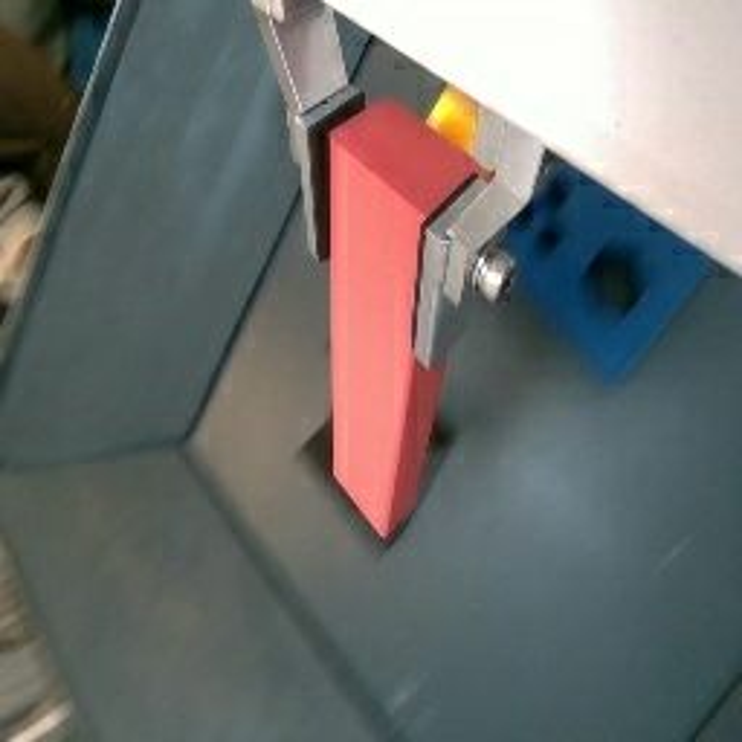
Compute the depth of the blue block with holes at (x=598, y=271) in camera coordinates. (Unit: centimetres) 36.3 centimetres.
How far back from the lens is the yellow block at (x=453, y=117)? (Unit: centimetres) 34.5 centimetres.
